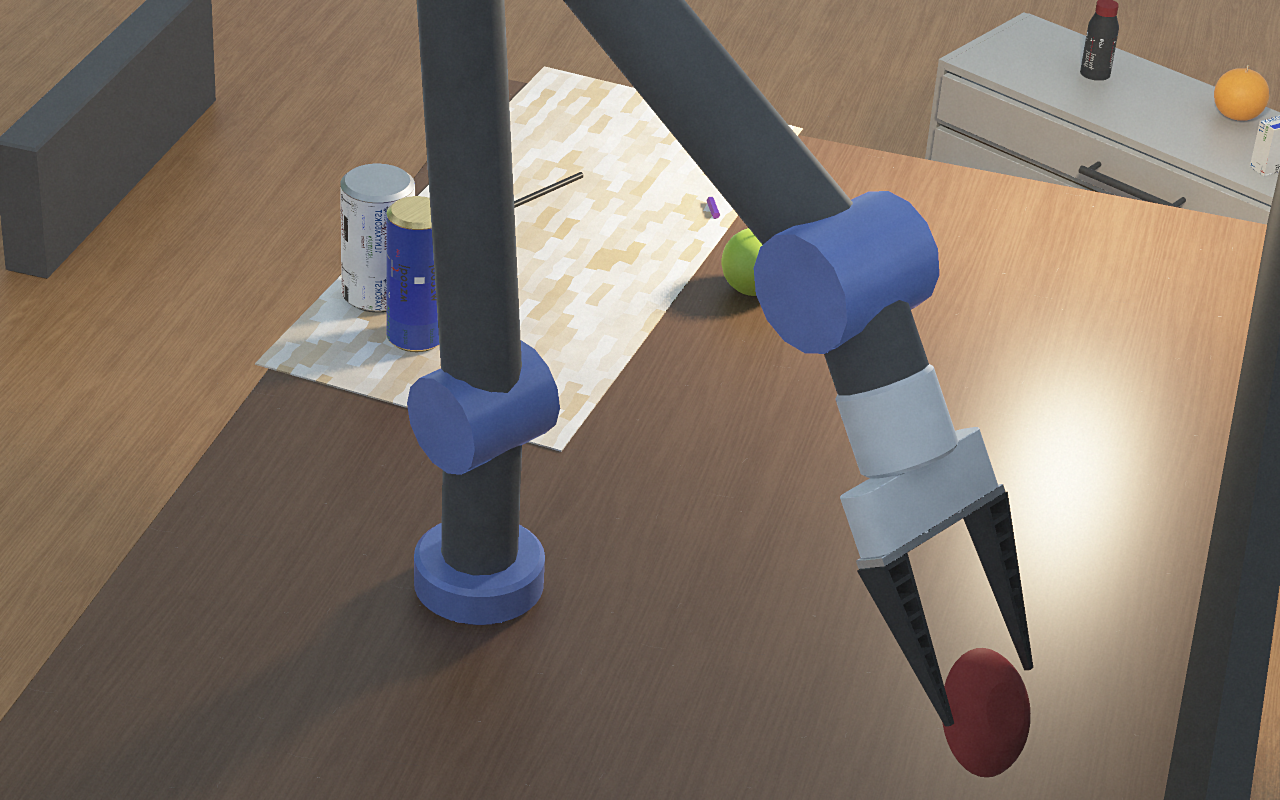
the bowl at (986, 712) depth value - 1.6 meters
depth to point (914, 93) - 4.4 meters
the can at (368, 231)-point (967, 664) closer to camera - point (967, 664)
